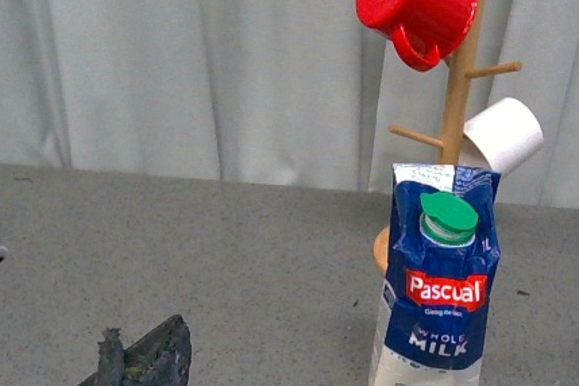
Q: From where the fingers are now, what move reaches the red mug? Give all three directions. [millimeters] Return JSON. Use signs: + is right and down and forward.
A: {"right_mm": 34, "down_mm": -19, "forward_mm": 354}
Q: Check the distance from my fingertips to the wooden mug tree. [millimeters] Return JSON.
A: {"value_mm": 410}
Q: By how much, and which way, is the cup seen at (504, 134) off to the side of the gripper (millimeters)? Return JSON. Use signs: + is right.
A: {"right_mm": 126}
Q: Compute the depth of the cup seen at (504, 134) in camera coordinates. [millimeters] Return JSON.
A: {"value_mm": 509}
